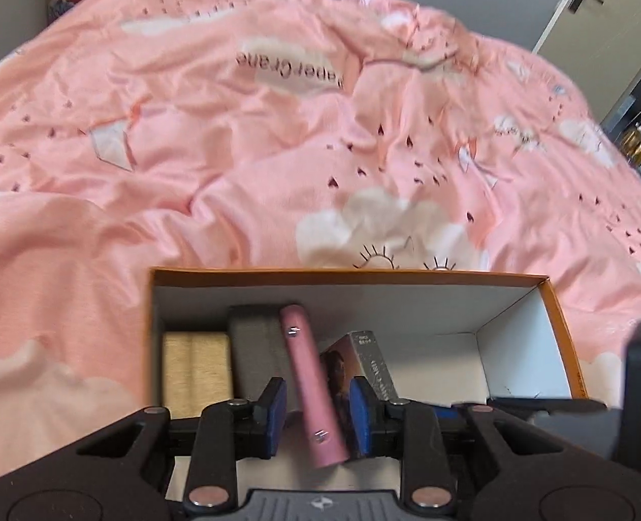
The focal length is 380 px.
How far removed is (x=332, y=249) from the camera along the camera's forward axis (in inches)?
13.35

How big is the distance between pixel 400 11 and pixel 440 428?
110.1cm

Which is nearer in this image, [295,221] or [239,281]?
[239,281]

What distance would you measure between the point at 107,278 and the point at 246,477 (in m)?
0.18

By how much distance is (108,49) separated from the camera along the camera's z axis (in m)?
0.47

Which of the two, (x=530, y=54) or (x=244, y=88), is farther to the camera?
(x=530, y=54)

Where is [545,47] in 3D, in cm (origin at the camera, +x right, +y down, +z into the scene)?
(120.8, -119.6, 155.6)

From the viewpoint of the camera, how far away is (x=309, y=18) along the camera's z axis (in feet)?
1.86

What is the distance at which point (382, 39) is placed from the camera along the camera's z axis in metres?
0.61

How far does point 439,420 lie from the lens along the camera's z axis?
9.1 centimetres

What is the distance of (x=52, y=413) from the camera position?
0.18 meters

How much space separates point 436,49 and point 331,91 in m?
0.38

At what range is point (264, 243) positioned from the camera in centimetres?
32.2

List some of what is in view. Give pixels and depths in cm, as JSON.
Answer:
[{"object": "tan box", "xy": [195, 373], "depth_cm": 21.5}, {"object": "pink case", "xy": [312, 389], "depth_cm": 21.3}, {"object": "grey case", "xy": [251, 353], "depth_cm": 22.0}]

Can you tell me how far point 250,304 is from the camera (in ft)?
0.76

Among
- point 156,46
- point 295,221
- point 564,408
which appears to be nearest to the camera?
point 564,408

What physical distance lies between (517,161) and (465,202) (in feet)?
0.80

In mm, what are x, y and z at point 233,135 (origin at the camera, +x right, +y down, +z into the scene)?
(-103, -150, 427)
